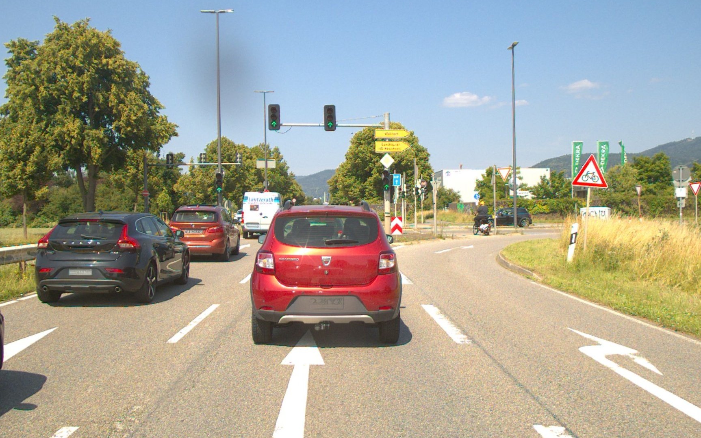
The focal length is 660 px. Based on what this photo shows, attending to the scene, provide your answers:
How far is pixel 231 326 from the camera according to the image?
343 inches

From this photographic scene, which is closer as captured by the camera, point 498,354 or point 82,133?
point 498,354

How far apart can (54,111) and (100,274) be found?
47849 mm

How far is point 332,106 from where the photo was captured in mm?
36885

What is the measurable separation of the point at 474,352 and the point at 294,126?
1221 inches

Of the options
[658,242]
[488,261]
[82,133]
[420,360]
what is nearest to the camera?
[420,360]

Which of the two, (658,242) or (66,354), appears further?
(658,242)

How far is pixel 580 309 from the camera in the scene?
10.2 meters

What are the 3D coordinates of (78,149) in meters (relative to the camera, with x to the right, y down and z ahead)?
(-22.13, -5.36, 53.06)

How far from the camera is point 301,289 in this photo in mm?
7034

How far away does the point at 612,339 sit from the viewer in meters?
7.96

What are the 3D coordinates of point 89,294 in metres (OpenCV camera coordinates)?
(-4.02, 1.10, 10.07)

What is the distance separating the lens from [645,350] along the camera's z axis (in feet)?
23.8

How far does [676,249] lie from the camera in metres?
13.9

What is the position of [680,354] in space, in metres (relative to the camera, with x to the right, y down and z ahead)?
(3.51, 1.38, 7.05)

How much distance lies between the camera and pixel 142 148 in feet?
189

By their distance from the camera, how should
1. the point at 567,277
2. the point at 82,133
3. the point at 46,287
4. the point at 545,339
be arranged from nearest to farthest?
the point at 545,339 < the point at 46,287 < the point at 567,277 < the point at 82,133

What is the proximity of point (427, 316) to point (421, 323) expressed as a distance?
21.4 inches

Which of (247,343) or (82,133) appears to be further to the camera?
(82,133)

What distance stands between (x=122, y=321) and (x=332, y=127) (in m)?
28.7

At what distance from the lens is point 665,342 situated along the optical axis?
303 inches

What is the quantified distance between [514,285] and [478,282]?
31.0 inches

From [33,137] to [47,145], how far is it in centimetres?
622
